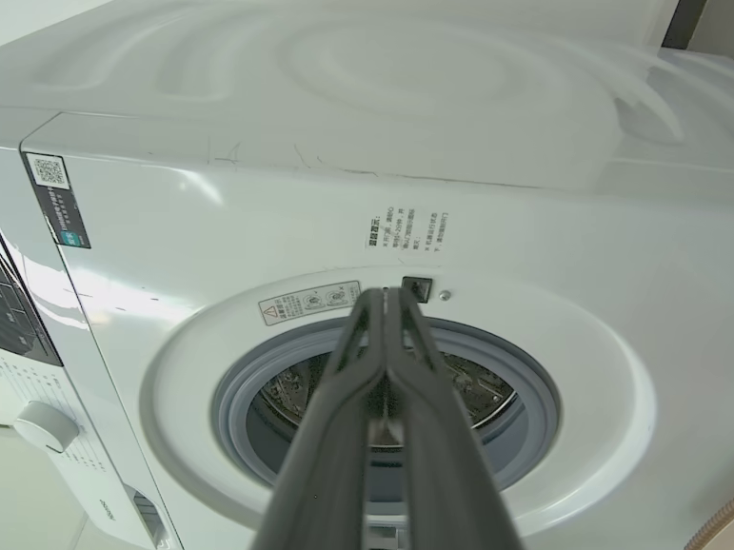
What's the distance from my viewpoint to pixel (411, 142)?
The depth is 31.4 centimeters.

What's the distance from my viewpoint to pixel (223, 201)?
The depth is 28.8 centimeters.

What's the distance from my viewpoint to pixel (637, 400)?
The depth is 42.9 centimeters.

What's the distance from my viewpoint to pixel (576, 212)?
The depth is 28.6 centimeters.

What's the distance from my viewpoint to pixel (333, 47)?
The depth is 50.0 centimeters.

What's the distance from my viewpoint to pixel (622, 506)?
The depth is 52.9 centimeters.

